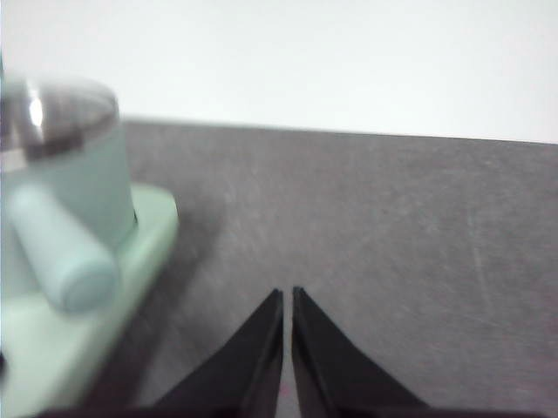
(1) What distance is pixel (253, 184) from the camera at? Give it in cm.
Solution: ~52.2 centimeters
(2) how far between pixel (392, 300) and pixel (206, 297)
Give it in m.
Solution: ~0.156 meters
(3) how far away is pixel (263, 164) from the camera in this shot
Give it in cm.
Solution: ~58.4 centimeters
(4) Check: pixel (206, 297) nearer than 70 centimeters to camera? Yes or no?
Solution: yes
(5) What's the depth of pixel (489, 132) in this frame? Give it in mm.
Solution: ~691 millimeters
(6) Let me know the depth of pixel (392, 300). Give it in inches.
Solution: ~13.0 inches
